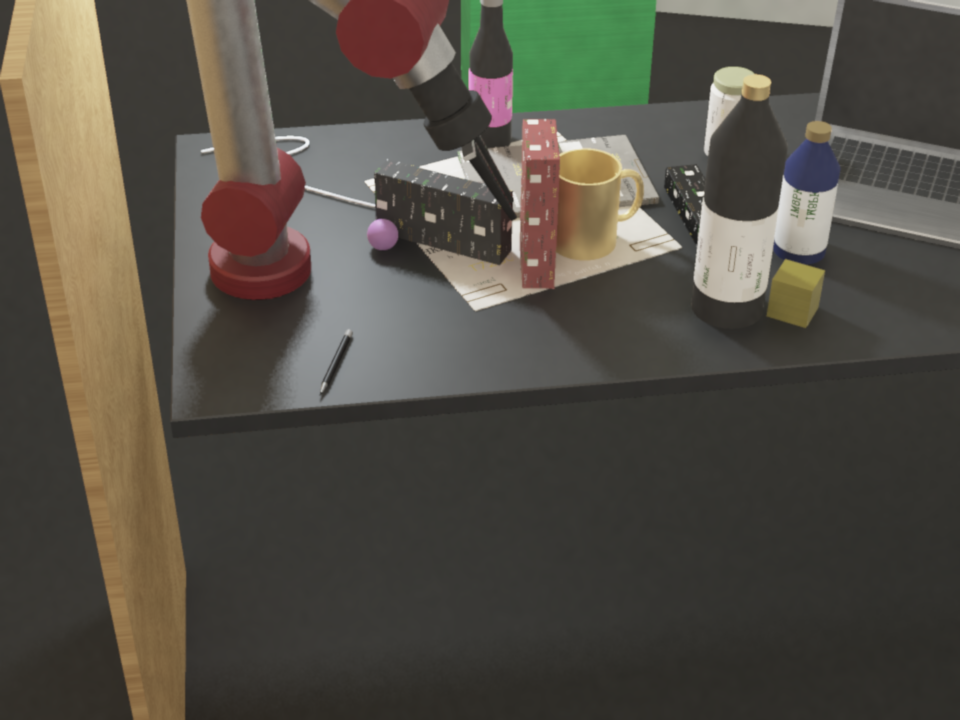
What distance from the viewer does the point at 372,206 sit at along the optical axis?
2.06 m

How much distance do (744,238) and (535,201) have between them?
251mm

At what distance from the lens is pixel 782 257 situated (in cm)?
198.2

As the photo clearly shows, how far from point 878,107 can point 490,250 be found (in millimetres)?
628

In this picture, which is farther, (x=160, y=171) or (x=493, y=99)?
(x=160, y=171)

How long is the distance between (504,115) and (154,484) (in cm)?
77.3

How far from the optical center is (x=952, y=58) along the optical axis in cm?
211.2

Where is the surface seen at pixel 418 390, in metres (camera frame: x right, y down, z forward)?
(-0.071, 0.035, 1.773)

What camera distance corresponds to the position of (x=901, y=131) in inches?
85.74

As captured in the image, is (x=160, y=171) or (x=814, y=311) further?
(x=160, y=171)

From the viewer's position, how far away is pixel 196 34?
68.00 inches

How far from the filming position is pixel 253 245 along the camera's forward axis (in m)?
1.86

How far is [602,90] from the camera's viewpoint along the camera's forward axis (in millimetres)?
3405

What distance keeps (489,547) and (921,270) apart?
1.12m

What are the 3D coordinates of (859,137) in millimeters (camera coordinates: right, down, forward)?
(540, -316, 2200)

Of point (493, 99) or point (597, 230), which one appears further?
point (493, 99)

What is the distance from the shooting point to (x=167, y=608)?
2386mm
